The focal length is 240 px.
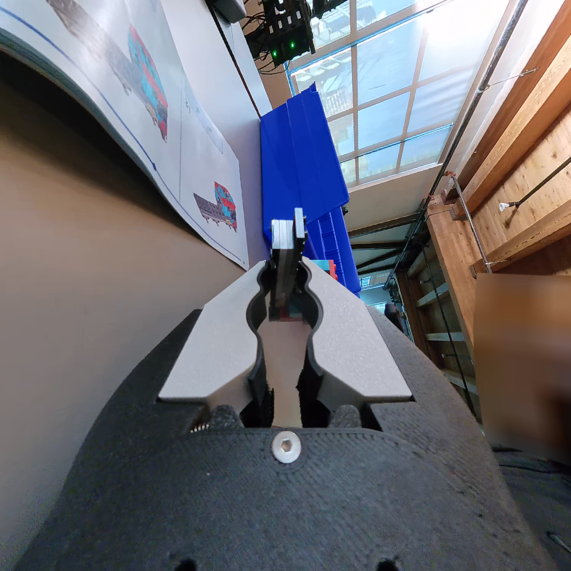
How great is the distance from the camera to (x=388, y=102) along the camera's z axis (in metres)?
2.992

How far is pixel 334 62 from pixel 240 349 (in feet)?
11.128

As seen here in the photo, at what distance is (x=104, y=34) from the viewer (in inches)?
3.41

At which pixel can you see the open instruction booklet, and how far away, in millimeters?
(173, 145), 135 millimeters

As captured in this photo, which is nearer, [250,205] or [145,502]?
[145,502]

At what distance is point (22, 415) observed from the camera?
6.2cm

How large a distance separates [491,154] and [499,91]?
749 millimetres

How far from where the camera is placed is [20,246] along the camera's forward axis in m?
0.068

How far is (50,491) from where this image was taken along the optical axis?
6.3 cm

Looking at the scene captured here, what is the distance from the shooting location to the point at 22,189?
0.236ft

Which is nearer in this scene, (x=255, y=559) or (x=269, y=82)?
(x=255, y=559)

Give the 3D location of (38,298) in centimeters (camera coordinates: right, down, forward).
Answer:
(-7.2, 0.4, 7.0)

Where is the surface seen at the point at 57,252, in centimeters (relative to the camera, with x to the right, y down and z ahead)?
(-7.3, -1.1, 7.7)

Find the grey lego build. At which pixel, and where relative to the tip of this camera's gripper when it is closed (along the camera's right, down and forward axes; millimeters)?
[285, 247], offset (0, -1, -44)

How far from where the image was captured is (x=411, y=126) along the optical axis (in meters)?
3.378

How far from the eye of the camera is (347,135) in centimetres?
337.9

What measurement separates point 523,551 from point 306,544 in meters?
0.037

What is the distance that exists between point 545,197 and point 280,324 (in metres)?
4.427

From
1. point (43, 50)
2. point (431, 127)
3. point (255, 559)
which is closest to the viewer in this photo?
point (255, 559)
